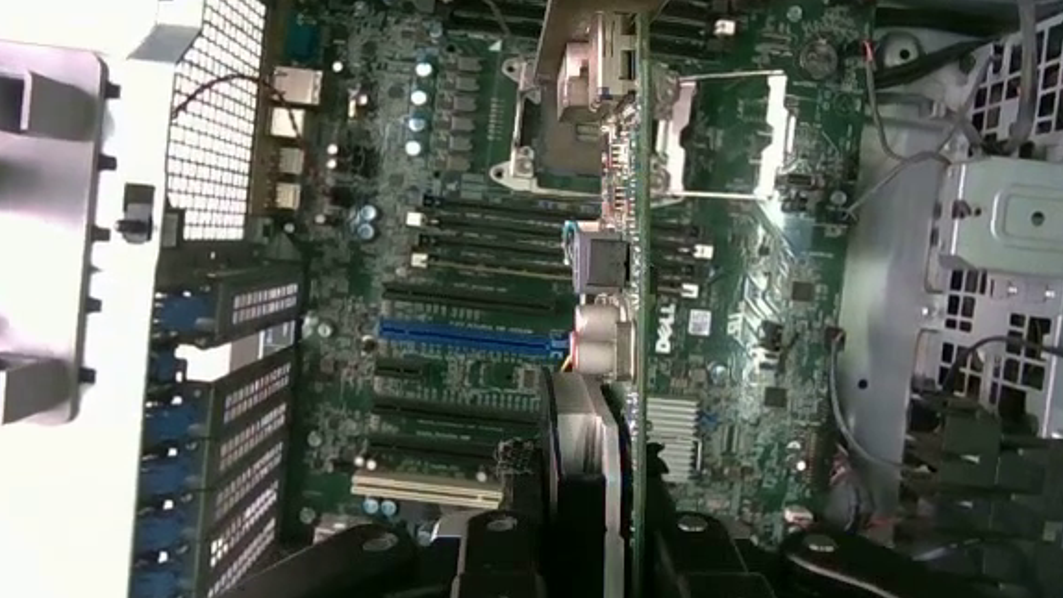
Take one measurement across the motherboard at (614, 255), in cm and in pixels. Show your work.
Real span: about 30.1 cm
Endpoints: (274, 232), (841, 271)
Apparent span = sqrt((841 - 274)^2 + (271 - 232)^2) = 568 px
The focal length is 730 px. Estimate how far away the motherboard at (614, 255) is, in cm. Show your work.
Distance from the camera = focal length * real span / apparent span = 730 * 30.1 / 568 = 38.7 cm
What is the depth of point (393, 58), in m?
0.38
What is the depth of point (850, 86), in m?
0.39
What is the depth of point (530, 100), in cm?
38.3
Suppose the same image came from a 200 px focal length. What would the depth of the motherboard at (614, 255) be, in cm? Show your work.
Distance from the camera = focal length * real span / apparent span = 200 * 30.1 / 568 = 10.6 cm
